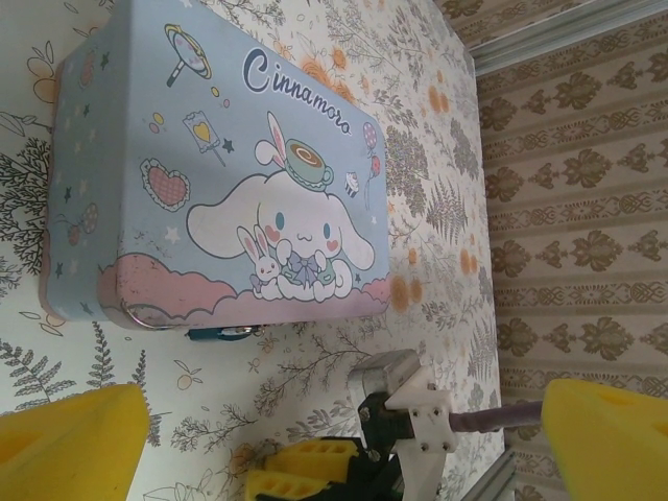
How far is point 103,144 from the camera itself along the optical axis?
0.142 meters

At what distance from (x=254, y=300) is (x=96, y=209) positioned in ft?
0.220

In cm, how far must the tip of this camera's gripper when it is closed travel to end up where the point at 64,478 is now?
5.5

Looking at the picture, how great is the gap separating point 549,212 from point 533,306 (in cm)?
16.7

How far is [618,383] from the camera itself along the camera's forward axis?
2.050 feet

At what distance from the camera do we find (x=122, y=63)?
0.457ft

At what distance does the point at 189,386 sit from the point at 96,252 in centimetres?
11.3

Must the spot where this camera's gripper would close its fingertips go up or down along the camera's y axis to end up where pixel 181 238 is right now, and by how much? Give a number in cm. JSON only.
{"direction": "up", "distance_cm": 3.9}

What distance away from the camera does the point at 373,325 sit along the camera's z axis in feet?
1.254

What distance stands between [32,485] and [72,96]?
0.160 m

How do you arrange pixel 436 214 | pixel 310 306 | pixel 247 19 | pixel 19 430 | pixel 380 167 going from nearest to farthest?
pixel 19 430
pixel 310 306
pixel 380 167
pixel 247 19
pixel 436 214

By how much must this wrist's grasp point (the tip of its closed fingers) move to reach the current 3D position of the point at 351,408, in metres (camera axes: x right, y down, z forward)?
(0.010, 0.098, 0.248)

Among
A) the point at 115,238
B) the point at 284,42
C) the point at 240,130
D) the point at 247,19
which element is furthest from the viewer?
the point at 284,42

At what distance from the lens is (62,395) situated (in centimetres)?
17.4

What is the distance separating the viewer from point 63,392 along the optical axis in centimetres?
17.5

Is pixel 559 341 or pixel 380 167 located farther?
pixel 559 341

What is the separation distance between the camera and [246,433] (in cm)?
25.1

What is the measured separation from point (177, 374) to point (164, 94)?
0.476 ft

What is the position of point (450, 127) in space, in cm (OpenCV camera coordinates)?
(17.1, -18.7, 61.3)

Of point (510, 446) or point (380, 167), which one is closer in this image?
point (380, 167)

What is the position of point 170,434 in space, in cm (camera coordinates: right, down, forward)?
(-8.7, 9.6, 21.1)

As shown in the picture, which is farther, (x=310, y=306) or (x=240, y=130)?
(x=310, y=306)

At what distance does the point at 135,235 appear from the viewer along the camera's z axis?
13.1 cm

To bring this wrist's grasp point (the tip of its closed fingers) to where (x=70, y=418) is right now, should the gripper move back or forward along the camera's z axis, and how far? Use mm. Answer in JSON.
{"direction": "back", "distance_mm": 20}

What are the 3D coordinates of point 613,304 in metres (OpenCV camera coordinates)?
(0.439, 0.084, 0.640)

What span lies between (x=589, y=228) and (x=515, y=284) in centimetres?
15.2

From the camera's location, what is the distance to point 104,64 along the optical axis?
0.491ft
